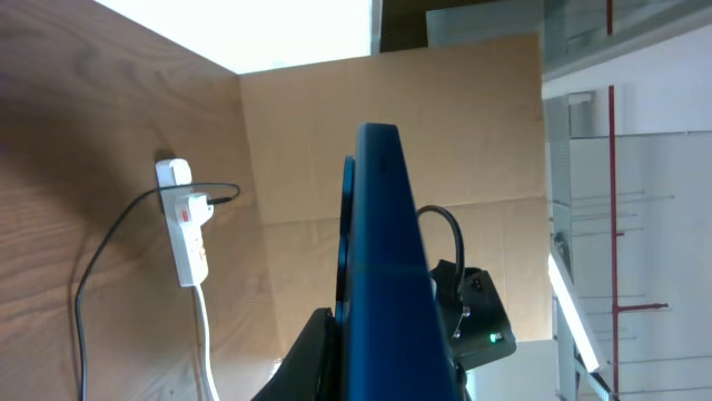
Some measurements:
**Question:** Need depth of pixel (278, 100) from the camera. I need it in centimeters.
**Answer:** 93.8

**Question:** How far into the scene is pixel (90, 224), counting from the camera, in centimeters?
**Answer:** 41.4

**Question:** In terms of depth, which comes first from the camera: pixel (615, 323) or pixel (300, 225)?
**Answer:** pixel (300, 225)

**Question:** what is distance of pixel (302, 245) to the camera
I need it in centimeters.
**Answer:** 100.5

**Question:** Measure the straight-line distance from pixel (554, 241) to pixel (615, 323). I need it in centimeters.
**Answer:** 85.5

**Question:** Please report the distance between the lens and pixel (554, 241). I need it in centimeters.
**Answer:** 319.5

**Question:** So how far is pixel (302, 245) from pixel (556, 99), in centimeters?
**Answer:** 290.6

